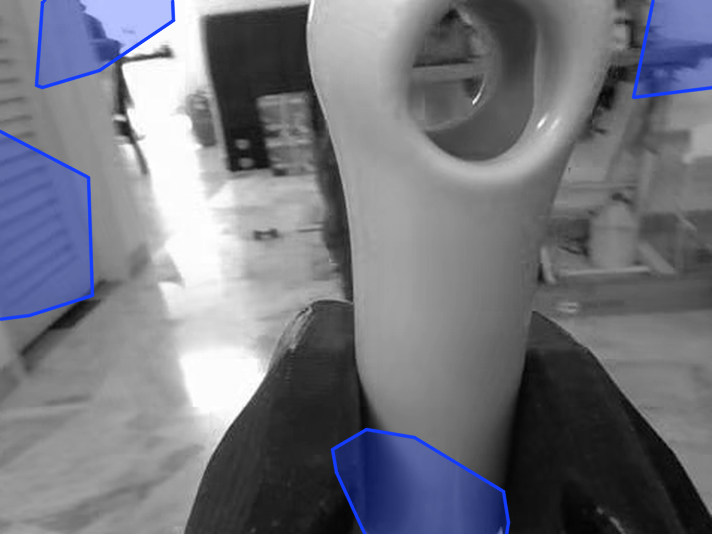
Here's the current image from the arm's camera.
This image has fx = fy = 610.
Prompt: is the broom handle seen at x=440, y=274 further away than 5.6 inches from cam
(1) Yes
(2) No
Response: 2

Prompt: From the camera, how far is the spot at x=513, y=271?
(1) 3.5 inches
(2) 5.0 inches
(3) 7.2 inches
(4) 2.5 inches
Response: 4

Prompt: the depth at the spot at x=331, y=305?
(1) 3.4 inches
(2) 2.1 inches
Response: 1

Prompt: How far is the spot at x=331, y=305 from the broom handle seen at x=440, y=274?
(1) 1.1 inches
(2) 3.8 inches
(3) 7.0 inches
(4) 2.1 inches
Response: 1

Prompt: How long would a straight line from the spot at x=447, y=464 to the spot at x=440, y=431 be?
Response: 0.2 inches.

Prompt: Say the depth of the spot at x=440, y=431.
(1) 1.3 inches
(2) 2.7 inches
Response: 2

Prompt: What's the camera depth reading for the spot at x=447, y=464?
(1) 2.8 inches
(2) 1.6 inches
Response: 1

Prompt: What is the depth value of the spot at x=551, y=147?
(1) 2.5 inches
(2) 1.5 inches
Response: 1

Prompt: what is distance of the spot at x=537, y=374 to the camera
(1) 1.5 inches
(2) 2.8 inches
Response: 2

